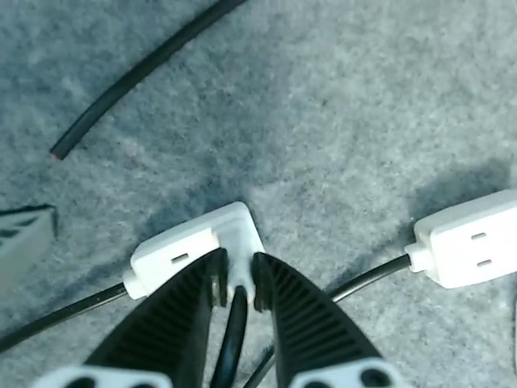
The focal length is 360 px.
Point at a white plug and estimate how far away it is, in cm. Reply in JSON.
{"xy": [465, 246], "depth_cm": 12.7}
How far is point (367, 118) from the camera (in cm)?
12.8
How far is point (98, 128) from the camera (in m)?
0.126
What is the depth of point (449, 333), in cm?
15.2
